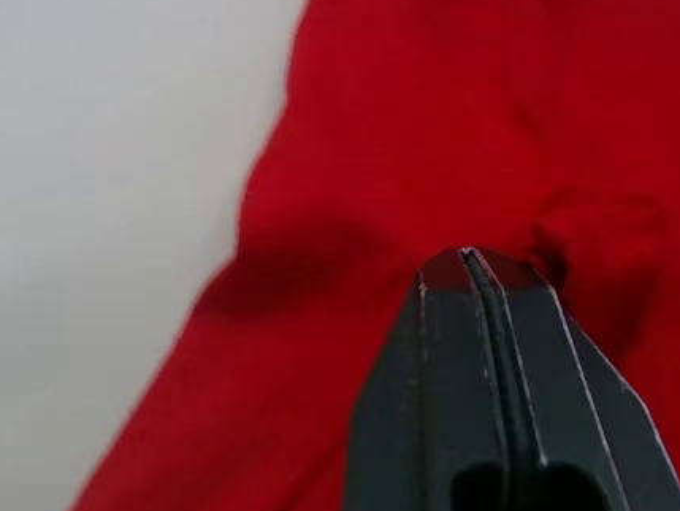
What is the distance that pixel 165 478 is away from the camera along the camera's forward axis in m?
0.091

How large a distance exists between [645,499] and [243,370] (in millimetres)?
61

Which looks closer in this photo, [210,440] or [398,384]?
[398,384]

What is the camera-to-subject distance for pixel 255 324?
0.102 m

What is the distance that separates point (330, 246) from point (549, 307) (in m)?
0.043

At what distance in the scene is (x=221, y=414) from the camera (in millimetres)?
94

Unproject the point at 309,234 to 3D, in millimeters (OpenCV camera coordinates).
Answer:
(-5, -4, 105)

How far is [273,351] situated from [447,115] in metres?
0.058

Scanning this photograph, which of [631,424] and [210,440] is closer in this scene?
[631,424]

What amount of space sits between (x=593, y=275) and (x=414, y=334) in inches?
1.24

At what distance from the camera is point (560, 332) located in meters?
0.067

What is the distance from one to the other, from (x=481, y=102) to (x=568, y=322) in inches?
2.67

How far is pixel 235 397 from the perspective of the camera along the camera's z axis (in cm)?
9.6

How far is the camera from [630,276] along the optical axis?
85 millimetres

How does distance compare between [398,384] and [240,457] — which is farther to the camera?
[240,457]

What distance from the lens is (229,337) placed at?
0.334ft

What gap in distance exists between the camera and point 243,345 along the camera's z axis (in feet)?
0.329

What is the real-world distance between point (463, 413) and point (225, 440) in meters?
0.044

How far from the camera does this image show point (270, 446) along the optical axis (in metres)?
0.092

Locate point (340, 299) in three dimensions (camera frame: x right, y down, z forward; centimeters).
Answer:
(0.0, 0.7, 10.1)

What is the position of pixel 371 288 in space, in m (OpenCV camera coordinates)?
(0.005, 0.005, 0.100)
